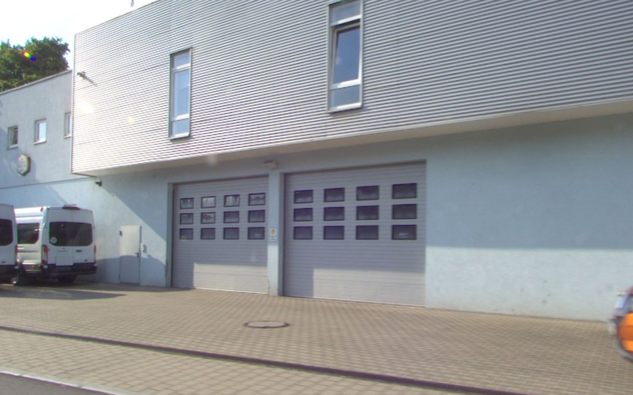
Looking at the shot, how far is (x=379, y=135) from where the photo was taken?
11.8 metres

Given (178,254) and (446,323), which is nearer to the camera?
(446,323)

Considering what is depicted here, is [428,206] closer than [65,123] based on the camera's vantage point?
Yes

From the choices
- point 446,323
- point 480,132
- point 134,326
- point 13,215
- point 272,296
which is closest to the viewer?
point 134,326

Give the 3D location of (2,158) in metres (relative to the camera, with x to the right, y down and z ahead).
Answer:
(-15.17, -1.77, 23.61)

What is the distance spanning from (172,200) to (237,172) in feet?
10.6

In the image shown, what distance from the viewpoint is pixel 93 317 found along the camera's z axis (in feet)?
30.5

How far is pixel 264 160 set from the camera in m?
14.6

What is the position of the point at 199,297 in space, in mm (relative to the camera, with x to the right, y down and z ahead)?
(-3176, 2618, 12971)

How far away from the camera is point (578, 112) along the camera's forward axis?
9631 millimetres

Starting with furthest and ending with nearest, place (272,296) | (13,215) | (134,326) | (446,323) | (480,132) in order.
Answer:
(13,215) > (272,296) > (480,132) > (446,323) > (134,326)

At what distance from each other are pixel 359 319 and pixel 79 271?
12.2 metres

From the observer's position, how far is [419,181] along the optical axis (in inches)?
475

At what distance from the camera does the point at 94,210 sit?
19043mm

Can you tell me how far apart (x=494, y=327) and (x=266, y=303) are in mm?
5595

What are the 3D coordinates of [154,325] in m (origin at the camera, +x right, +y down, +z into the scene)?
(-2.83, 2.15, 8.32)

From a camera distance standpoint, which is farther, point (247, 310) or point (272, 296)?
point (272, 296)

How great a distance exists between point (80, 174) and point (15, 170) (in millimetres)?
5428

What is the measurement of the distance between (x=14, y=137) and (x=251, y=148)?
53.0ft

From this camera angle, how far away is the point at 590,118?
994 cm

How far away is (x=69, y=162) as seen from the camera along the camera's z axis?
20.3 m

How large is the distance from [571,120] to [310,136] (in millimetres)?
5884

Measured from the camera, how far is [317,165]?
530 inches
